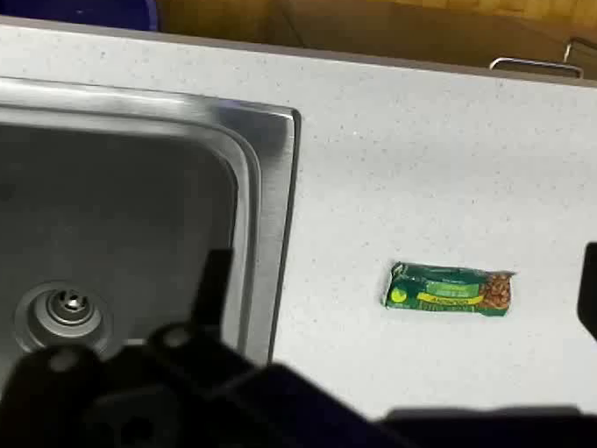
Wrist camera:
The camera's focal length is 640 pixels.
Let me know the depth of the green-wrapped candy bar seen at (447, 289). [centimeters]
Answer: The green-wrapped candy bar seen at (447, 289) sits about 60.3 cm away.
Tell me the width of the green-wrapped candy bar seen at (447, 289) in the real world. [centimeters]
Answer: Best guess: 4.2 cm.
